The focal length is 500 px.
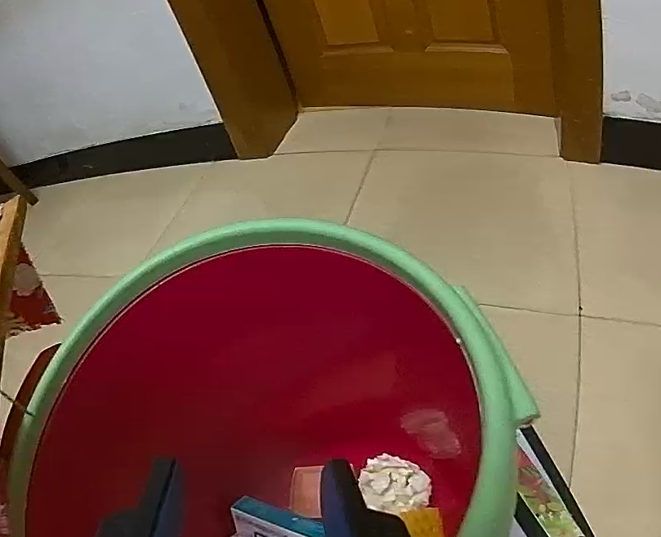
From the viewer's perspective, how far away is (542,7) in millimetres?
1059

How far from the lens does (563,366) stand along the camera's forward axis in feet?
2.446

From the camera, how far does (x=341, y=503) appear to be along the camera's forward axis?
0.096m

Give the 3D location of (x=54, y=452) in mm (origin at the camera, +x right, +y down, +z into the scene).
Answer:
(-152, 100, 235)

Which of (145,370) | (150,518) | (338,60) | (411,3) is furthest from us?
(338,60)

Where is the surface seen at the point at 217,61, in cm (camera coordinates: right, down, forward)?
(-27.3, -54.8, 121.3)

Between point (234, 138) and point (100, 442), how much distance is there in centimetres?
123.4

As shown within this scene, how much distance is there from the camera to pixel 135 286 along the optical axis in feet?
0.892

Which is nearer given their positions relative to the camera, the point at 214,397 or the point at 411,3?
the point at 214,397

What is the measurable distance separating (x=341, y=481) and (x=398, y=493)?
0.896 ft

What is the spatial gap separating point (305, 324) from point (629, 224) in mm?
918

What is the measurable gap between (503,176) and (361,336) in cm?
95.3

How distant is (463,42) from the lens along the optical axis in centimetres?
122.6

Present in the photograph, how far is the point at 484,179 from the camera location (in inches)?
44.19

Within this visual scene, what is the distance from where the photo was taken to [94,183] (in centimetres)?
163.8

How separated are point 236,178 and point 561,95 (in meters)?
0.897

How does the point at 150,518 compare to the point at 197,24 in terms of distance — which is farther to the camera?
the point at 197,24

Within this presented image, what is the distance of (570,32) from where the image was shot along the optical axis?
0.894m

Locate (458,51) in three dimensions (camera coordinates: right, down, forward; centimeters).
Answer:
(36.0, -59.3, 124.6)

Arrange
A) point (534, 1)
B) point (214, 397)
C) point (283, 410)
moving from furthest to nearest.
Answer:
point (534, 1), point (283, 410), point (214, 397)

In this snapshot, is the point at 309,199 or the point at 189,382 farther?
the point at 309,199

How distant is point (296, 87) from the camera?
1.516 m

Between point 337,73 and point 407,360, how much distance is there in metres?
1.318
